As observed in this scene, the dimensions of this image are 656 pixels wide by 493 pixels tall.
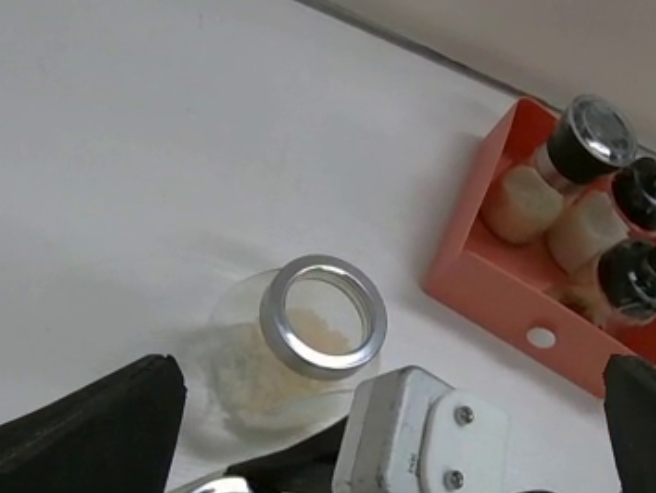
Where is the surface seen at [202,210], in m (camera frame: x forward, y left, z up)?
(0.510, 0.083, 0.024)

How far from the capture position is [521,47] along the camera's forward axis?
2.230ft

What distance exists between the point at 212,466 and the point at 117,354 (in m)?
0.086

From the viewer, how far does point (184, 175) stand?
517 mm

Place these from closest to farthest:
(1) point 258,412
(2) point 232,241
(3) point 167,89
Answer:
(1) point 258,412, (2) point 232,241, (3) point 167,89

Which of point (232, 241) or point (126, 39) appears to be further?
point (126, 39)

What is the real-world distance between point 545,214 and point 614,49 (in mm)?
210

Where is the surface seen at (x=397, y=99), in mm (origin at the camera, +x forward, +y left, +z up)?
(635, -61, 127)

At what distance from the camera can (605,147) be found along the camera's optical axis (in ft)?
1.646

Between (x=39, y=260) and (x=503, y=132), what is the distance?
0.355m

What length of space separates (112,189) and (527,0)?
39.1 cm

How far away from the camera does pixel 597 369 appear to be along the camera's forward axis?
53.0 cm

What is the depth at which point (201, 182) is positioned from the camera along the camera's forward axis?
1.706 feet

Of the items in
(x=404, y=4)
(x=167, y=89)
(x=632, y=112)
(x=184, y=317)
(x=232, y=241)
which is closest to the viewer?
(x=184, y=317)

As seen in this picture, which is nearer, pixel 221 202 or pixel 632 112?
pixel 221 202

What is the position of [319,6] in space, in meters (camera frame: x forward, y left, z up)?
(0.654, 0.005, 0.210)

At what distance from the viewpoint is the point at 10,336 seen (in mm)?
425

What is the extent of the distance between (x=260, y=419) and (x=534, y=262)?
0.291 m

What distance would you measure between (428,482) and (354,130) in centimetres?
43.4

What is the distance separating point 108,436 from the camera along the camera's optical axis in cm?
11.4

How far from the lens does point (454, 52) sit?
0.694 m

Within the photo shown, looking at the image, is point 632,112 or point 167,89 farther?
point 632,112

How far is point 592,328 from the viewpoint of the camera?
498 millimetres
